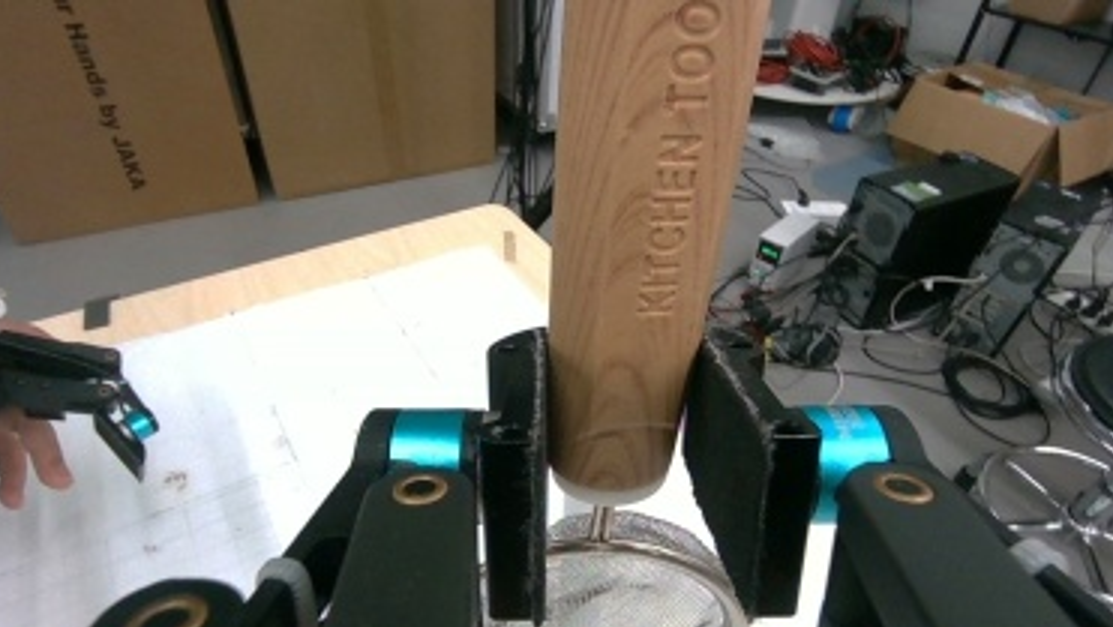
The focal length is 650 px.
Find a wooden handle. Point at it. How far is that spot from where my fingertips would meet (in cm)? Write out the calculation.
Where the fingertips would meet: pixel (602, 397), depth ~ 11.2 cm
Wooden handle: pixel (661, 55), depth ~ 7.2 cm
Forward = object depth - fingertip depth = 7.2 - 11.2 = -4.0 cm
Right of the fingertips ~ 0.3 cm
Down from the fingertips ~ -4.0 cm
Distance = sqrt(forward**2 + right**2 + down**2) = sqrt((-4.0)**2 + 0.3**2 + (-4.0)**2) = 5.7 cm
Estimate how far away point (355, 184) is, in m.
2.086
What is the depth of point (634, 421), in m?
0.096
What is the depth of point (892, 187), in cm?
148.8
